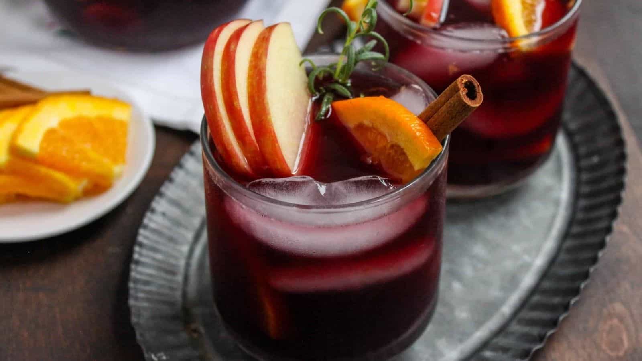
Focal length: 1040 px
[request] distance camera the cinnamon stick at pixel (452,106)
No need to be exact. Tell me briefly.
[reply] 340 mm, roughly.
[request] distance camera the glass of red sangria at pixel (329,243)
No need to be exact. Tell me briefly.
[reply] 345 mm, roughly.
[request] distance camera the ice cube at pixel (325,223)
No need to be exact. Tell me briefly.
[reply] 341 mm, roughly.
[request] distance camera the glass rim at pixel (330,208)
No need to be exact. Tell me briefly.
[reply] 335 mm, roughly.
